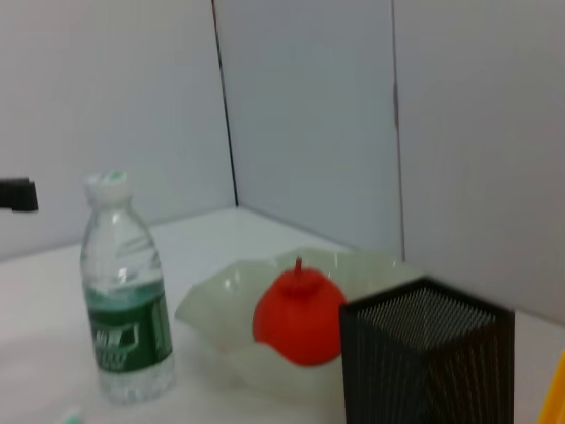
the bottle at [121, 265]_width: 5.6 cm.
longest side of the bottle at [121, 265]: 17.8 cm.
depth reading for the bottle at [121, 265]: 45.7 cm.
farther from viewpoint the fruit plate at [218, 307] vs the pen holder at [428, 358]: The fruit plate.
